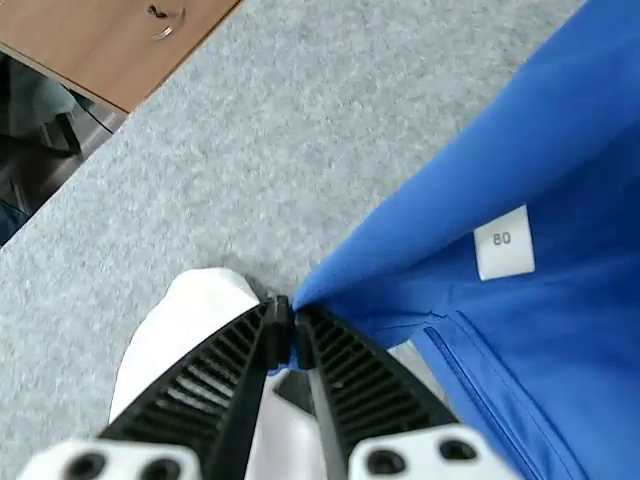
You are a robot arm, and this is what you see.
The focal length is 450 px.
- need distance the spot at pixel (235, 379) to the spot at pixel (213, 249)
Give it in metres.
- Estimated: 0.273 metres.
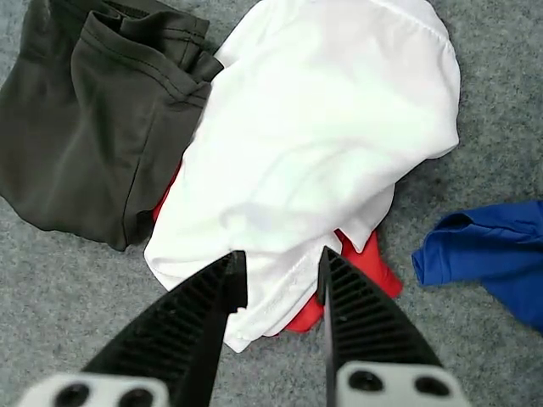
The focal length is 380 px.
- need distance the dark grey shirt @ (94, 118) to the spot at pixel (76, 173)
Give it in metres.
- Estimated: 0.045 metres.
